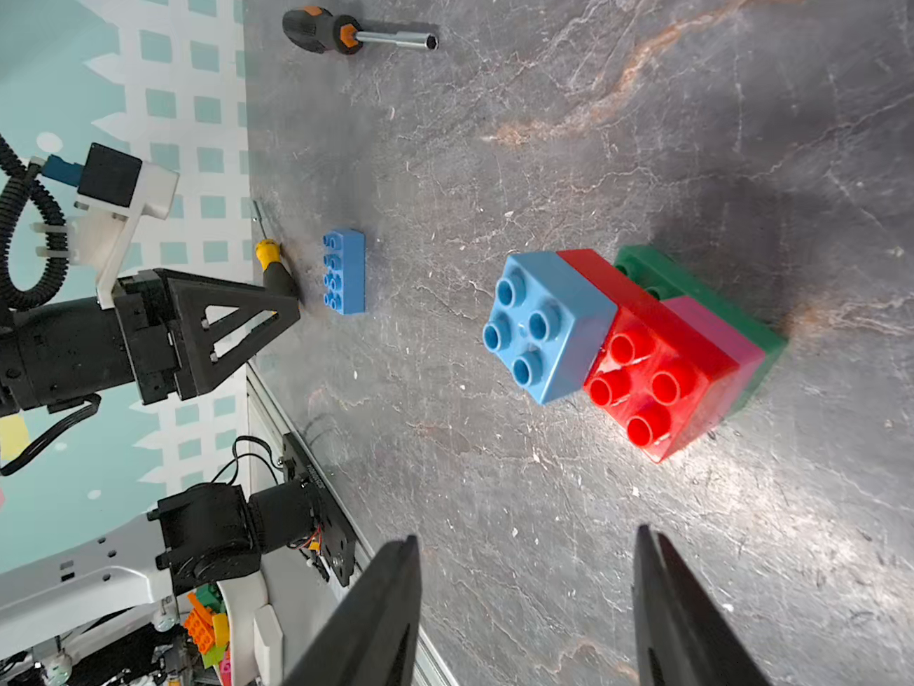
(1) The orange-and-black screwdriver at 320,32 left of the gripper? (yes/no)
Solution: Yes
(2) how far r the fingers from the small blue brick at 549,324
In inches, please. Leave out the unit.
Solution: 2.4
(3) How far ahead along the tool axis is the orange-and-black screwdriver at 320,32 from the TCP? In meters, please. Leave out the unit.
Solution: 0.348
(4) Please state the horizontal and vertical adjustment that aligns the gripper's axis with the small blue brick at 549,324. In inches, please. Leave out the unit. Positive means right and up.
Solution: [0.3, 1.0]
